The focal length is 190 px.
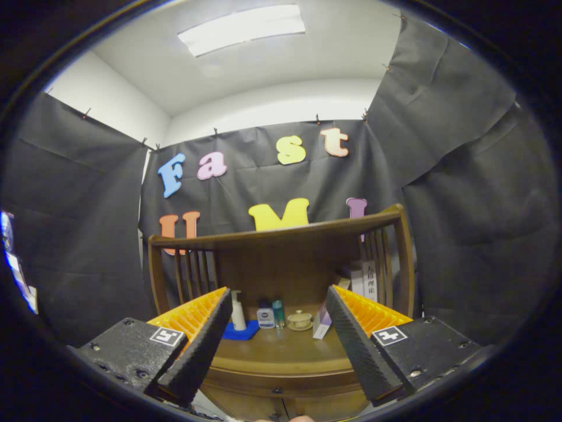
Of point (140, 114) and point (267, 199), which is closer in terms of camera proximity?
point (267, 199)

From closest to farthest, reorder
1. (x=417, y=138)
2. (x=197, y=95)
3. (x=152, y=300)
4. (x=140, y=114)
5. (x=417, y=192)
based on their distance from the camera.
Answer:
1. (x=417, y=138)
2. (x=417, y=192)
3. (x=152, y=300)
4. (x=140, y=114)
5. (x=197, y=95)

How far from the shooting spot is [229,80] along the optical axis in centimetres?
173.8

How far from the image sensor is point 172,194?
1078 mm

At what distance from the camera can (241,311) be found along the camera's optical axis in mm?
547

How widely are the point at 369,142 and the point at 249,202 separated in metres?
0.91

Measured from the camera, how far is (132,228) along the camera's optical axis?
0.91 m

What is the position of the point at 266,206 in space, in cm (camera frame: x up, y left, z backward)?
(2.7, 7.8, -102.5)

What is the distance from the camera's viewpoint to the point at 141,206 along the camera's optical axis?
1017mm

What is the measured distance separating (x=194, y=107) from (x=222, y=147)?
67.42 inches

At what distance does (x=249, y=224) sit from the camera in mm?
1006

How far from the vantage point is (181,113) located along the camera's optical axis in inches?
82.92

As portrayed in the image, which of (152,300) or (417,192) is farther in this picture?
(152,300)

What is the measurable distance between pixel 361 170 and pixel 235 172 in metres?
0.76

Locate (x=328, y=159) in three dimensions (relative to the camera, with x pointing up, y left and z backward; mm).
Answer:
(357, -282, -1070)

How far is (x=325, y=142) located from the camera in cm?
112.2

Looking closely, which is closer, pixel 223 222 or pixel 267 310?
pixel 267 310

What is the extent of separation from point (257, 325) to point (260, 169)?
92.5 centimetres

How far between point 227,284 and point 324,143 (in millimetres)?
1057

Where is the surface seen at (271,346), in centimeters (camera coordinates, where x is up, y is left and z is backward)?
(-44.5, 2.7, -40.4)

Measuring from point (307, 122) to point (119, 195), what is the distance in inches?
55.74

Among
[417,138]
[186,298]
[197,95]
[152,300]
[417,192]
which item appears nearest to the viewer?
[186,298]

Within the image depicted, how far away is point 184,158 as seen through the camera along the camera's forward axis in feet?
3.79
